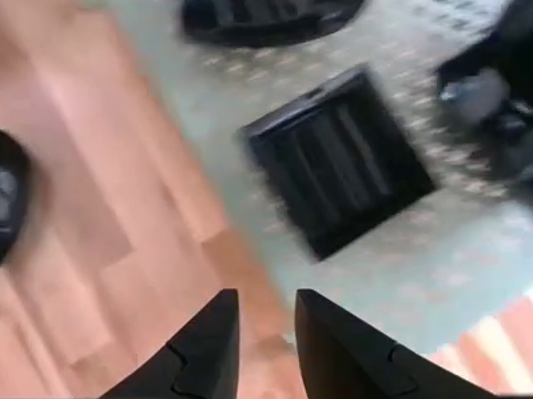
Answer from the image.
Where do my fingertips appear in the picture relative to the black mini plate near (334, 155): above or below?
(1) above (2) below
2
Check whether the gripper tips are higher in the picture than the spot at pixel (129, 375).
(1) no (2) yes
2
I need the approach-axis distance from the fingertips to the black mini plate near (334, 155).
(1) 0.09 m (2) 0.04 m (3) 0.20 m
1
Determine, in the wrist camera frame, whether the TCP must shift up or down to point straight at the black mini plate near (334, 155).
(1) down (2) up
2
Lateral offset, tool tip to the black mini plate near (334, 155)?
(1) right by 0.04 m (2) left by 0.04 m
1
